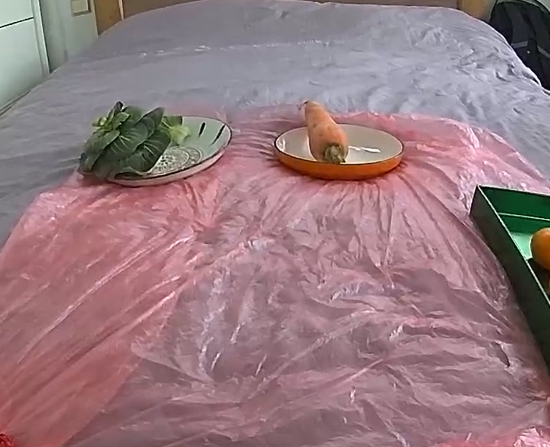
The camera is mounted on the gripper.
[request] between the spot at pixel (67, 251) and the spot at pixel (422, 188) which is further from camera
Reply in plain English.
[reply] The more distant is the spot at pixel (422, 188).
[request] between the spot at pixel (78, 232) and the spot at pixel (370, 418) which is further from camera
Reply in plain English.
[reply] The more distant is the spot at pixel (78, 232).
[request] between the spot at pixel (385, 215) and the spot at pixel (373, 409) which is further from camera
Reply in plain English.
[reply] The more distant is the spot at pixel (385, 215).
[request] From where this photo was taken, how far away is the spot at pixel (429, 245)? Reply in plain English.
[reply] That's 42 cm.
